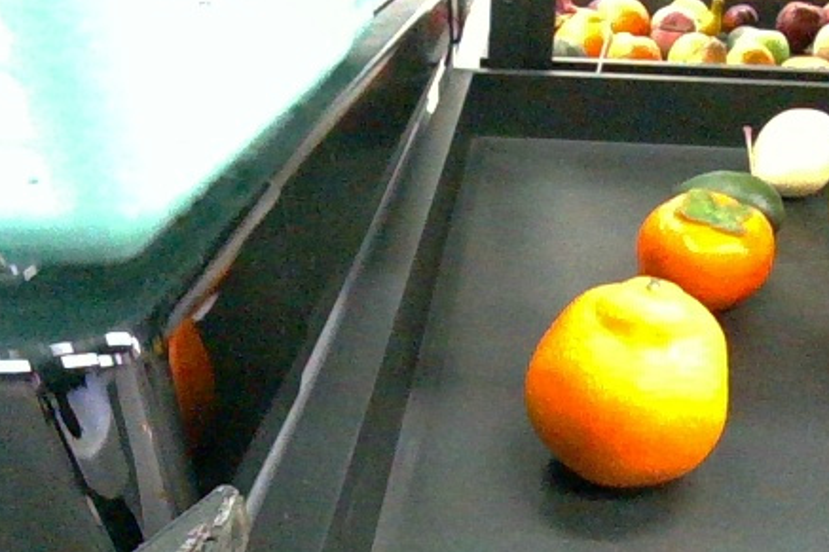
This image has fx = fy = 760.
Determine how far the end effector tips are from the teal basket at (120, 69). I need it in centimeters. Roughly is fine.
About 13cm.
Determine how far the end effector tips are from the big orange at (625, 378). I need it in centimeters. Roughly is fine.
About 22cm.
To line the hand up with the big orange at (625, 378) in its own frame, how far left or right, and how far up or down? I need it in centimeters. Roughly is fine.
Right by 5cm, down by 9cm.
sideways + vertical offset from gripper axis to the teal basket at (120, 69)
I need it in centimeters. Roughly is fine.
Left by 8cm, up by 4cm.
